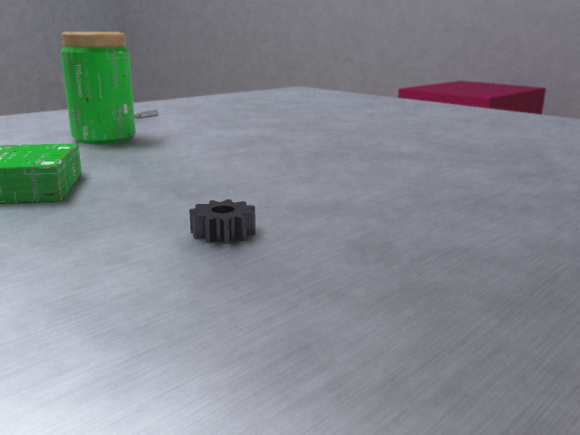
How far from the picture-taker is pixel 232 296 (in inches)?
11.25

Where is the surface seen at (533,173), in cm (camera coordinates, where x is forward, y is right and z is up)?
(53.0, 23.5, 4.2)

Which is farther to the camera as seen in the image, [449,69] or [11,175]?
[449,69]

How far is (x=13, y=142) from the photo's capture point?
2.103ft

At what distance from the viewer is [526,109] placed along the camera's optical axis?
2305 mm

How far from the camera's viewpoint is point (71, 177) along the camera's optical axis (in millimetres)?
470

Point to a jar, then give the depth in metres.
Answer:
[98, 87], 0.611 metres

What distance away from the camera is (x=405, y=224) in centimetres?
39.2

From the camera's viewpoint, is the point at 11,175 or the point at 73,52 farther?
the point at 73,52

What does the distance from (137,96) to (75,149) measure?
13.858ft

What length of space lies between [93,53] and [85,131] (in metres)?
0.088

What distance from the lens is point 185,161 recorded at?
56.1cm

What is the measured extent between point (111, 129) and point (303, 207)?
1.020 ft

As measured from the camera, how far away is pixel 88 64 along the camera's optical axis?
60.1 cm

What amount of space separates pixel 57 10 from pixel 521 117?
3856 mm

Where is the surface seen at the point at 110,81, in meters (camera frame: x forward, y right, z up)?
(0.615, -0.201, 0.153)

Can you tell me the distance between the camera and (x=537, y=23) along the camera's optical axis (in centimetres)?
263.1

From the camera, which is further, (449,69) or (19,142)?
(449,69)
